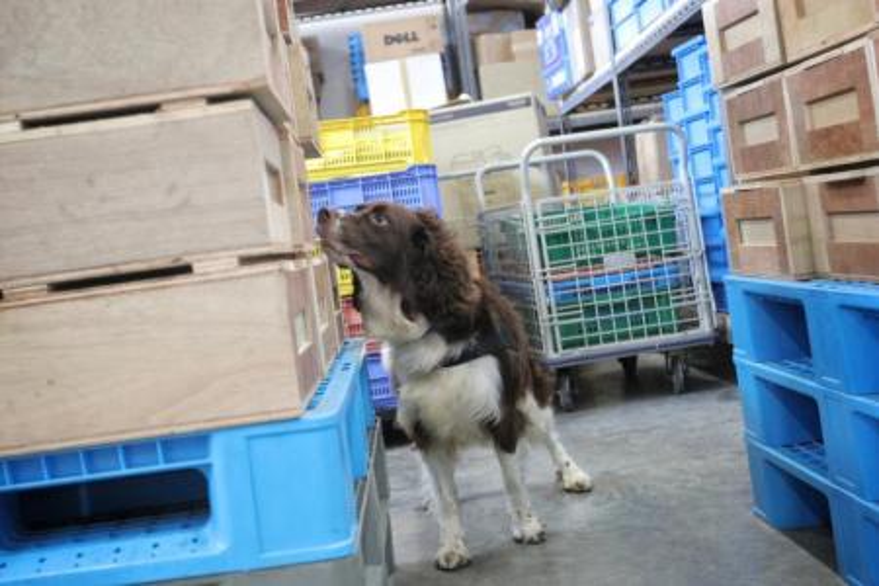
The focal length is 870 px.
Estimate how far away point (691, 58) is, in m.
4.43
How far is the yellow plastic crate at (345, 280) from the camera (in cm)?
407.8
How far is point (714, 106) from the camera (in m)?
4.30
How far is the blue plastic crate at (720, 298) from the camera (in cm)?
465.2
